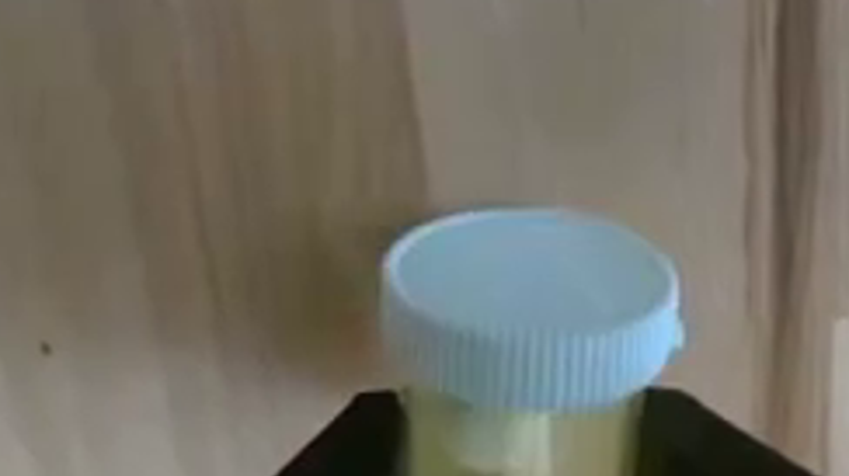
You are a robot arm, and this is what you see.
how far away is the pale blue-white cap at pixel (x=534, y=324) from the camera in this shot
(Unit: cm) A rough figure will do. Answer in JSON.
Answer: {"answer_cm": 9}
